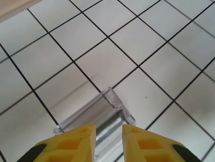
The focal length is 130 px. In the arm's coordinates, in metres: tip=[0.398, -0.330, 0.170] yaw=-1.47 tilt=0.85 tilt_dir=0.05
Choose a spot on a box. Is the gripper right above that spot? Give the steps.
Box: at (97, 111)
Spot straight below the gripper: (103, 133)
Offset right in the image: about -0.011 m
Offset up in the image: about 0.039 m
Image right, in the arm's axes = (cos(yaw), sin(yaw)) = (cos(-1.47), sin(-1.47)) = (0.101, -0.995)
Image up, in the arm's axes = (-sin(yaw), cos(yaw)) = (0.995, 0.101)
Move = offset right * image right + offset up * image up = -0.011 * (0.101, -0.995) + 0.039 * (0.995, 0.101) = (0.038, 0.015) m
New position = tip + move = (0.398, -0.330) + (0.038, 0.015) = (0.436, -0.315) m
Length of the move = sqrt(0.038^2 + 0.015^2) = 0.041 m
Lined up (within 0.02 m)? 0.041 >= 0.02, so no
